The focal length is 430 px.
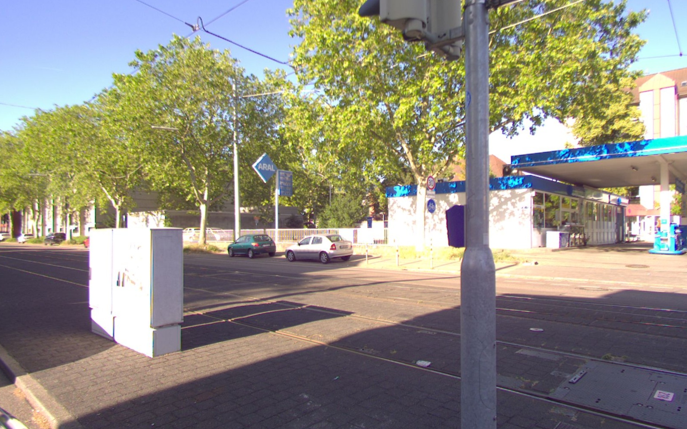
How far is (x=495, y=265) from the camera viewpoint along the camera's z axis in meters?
17.6

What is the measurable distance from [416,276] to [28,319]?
34.5ft

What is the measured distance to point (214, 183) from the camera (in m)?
38.4

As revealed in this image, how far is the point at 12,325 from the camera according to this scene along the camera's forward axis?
672 centimetres

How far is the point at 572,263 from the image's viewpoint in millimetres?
17001

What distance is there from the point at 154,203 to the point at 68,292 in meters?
64.6

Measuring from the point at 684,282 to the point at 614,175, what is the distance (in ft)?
54.9

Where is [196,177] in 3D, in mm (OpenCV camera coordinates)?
(-12155, -2949, 36350)

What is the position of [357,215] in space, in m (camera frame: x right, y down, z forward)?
(1.12, 0.11, 33.42)

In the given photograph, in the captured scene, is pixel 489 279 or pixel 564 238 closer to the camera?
pixel 489 279

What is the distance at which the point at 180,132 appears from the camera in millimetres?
31175

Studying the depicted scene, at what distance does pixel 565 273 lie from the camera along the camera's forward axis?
14345 mm

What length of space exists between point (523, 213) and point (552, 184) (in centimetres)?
361

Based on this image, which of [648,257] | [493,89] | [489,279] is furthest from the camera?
[648,257]

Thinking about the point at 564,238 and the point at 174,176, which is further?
the point at 174,176

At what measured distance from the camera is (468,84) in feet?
6.07

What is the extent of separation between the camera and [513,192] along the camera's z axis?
23.0m

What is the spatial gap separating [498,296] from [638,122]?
5127 centimetres

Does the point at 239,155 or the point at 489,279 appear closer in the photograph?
the point at 489,279

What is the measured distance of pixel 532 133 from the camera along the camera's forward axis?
20300 millimetres

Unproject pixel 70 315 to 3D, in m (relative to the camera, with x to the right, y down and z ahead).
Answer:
(-4.55, 1.64, 7.38)

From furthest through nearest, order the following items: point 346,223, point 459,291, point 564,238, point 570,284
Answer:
point 346,223 → point 564,238 → point 570,284 → point 459,291

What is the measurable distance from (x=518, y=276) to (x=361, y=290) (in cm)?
756
